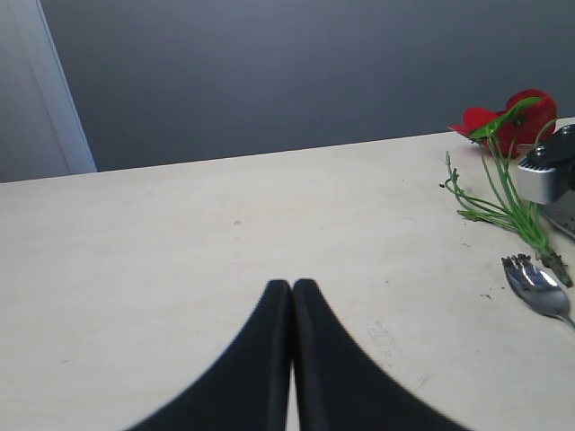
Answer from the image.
> would 40 cm of forward travel leave the gripper short of the spoon
1. Yes
2. No
2. No
> If you want to line up with the spoon, is it a left or a right move?
1. right
2. left
1. right
